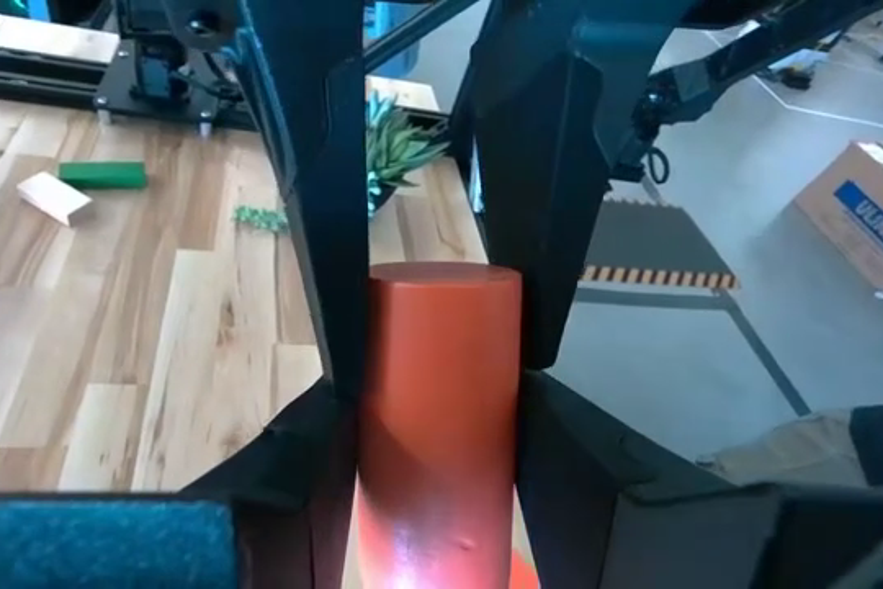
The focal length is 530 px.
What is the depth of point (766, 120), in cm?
311.7
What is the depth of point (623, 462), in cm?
6.7
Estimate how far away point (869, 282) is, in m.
2.157
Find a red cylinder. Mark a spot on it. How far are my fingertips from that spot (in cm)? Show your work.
Where the fingertips would meet: pixel (434, 391), depth: about 11.0 cm
Red cylinder: pixel (437, 418), depth: about 8.4 cm
Ahead = object depth - fingertip depth = 8.4 - 11.0 = -2.6 cm
Right of the fingertips: about -0.2 cm
Down from the fingertips: about 0.0 cm
Distance = sqrt(ahead^2 + right^2 + down^2) = sqrt((-2.6)^2 + (-0.2)^2 + 0.0^2) = 2.6 cm
